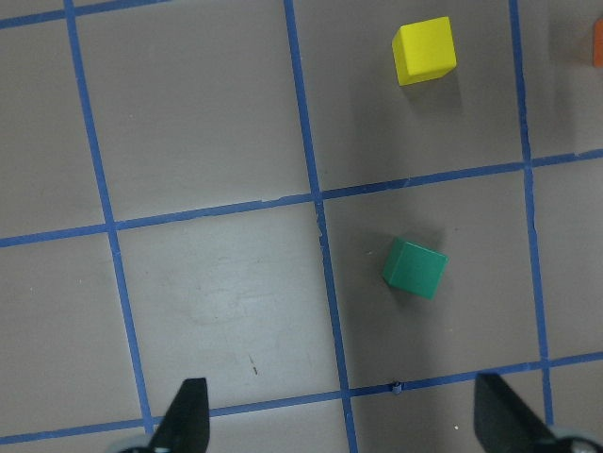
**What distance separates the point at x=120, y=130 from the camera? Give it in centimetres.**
49.4 centimetres.

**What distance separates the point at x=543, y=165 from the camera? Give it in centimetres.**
49.8 centimetres.

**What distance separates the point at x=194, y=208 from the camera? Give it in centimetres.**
50.3 centimetres.

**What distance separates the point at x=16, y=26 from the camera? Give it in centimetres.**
48.1 centimetres.

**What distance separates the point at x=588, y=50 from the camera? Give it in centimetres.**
48.4 centimetres.

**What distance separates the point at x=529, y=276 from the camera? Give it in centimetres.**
51.2 centimetres.

